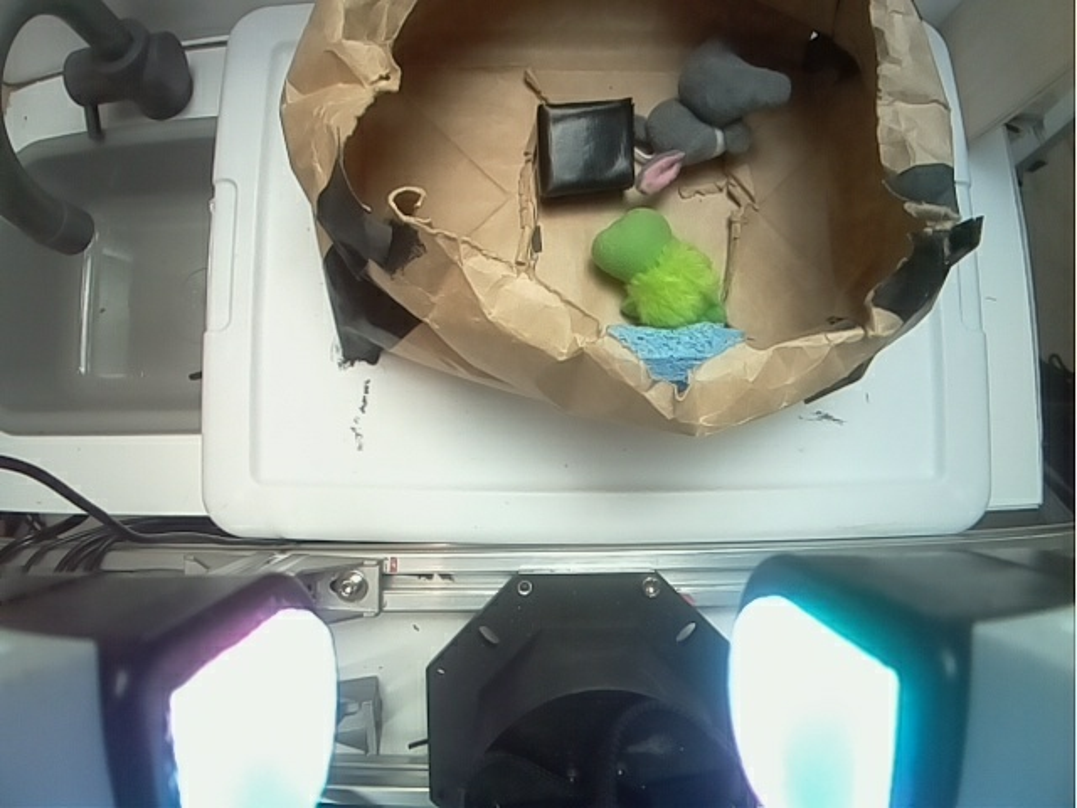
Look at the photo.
Guess how far the black box is from the lens. Measure in inches. Answer: 10.5in
Does the black box have a width larger than 4in? Yes or no? Answer: No
What's the camera depth reading for the mouse (inches)? Answer: 10.0in
What's the distance to the white board from the camera position (inches)? Answer: 11.4in
How far off is the sink from whoever took this picture (inches)? Answer: 12.9in
